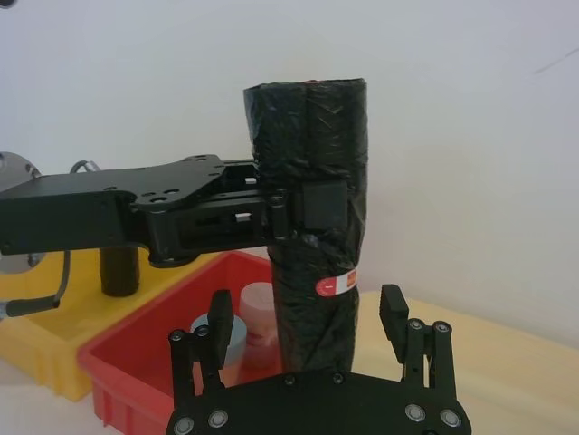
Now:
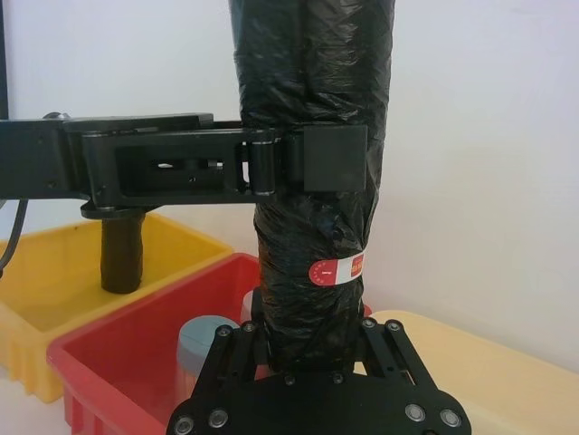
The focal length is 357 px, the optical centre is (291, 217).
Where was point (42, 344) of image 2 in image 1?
[70, 352]
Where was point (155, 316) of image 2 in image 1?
[161, 316]
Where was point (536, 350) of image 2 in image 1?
[493, 314]
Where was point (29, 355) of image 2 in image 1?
[56, 362]
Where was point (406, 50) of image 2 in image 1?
[370, 59]
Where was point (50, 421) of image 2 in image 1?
[81, 416]
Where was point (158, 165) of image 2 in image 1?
[201, 222]
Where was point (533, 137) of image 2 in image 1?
[481, 134]
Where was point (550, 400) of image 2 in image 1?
[503, 354]
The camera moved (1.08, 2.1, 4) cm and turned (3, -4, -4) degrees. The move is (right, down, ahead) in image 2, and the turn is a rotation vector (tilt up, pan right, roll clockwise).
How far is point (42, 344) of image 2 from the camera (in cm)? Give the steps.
Same point in image 1: (70, 352)
Lens distortion: small
Corrected for the turn = (70, 352) rotated by (-3, 4, 4) degrees = (90, 353)
Shift in x = 90 - 42 = 48 px
Pixels from centre = 90 - 291 = -201 px
Depth = (focal length · move right - pixels from centre · move ahead) / shift = (357 · 1.08 - (-201) · 4) / 48 = (385.56 - (-804)) / 48 = 1189.56 / 48 = 24.8 cm
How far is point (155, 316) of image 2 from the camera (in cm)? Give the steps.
Same point in image 1: (161, 316)
Lens distortion: small
Corrected for the turn = (161, 316) rotated by (-3, 4, 4) degrees = (180, 325)
Shift in x = 180 - 155 = 25 px
Pixels from centre = 180 - 291 = -111 px
Depth = (focal length · move right - pixels from centre · move ahead) / shift = (357 · 1.08 - (-111) · 4) / 25 = (385.56 - (-444)) / 25 = 829.56 / 25 = 33.2 cm
